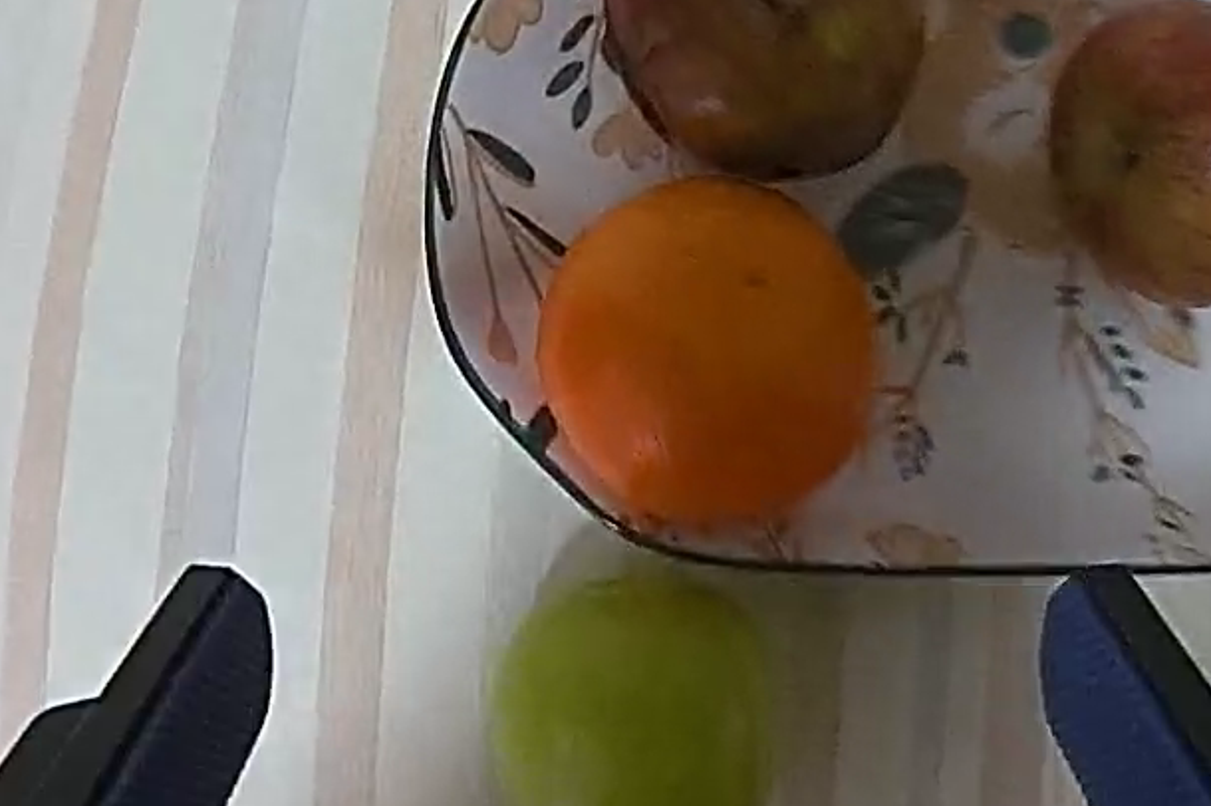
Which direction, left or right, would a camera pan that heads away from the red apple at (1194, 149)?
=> left
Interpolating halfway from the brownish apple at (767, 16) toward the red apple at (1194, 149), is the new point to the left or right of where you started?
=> right
